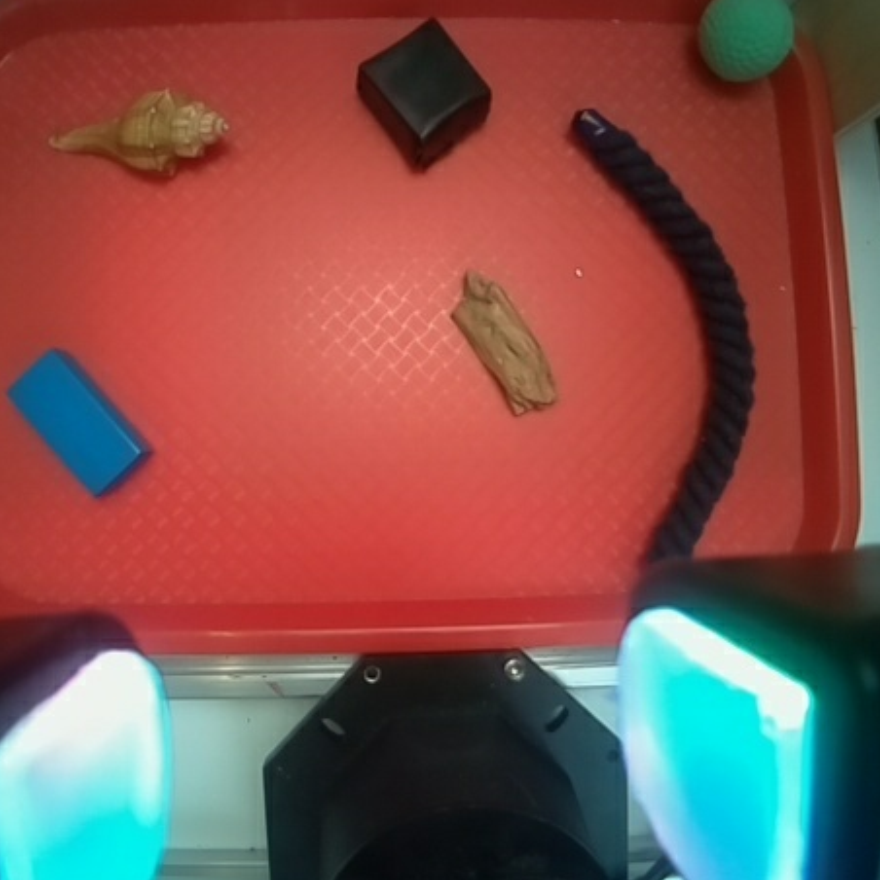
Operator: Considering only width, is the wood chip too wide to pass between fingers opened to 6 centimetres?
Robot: nope
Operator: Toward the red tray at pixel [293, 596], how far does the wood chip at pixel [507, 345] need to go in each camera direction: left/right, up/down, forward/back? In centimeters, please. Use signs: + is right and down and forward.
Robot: (-9.1, 10.7, 0.9)
